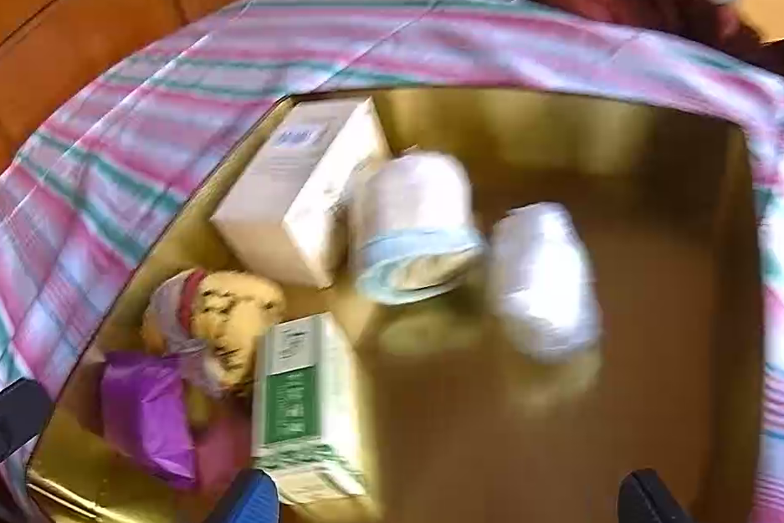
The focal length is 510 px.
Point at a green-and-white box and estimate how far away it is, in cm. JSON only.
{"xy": [304, 408], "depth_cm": 18.1}
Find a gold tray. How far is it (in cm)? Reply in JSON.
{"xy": [626, 149], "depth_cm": 24.5}
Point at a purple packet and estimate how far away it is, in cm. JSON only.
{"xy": [149, 417], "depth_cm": 19.3}
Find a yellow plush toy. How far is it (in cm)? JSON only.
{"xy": [216, 308], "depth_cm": 20.0}
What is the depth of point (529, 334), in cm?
20.2
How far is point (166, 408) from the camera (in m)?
0.199
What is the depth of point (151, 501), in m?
0.211
